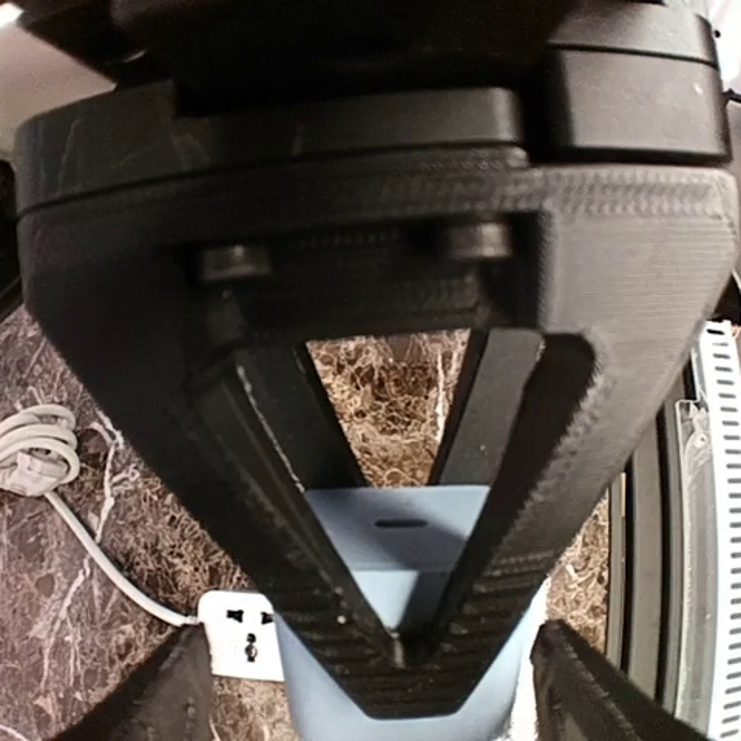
Exchanging the plug @ (x=240, y=618) with the white strip @ (x=723, y=389), does the plug @ (x=240, y=618) travel toward the image's left or right side?
a) left b) right
Answer: b) right
If this image were projected onto a see-through screen, is the white strip @ (x=723, y=389) on the right or left for viewers behind the screen?
a) right b) left
Answer: b) left
If you had to point to where the plug @ (x=240, y=618) is, would you point left or right of centre?
a) right b) left
Answer: b) left
If the photo is rotated 90 degrees clockwise, which ends up farther left: the plug @ (x=240, y=618) or the white strip @ (x=723, y=389)?
a) the white strip b) the plug
Answer: b) the plug
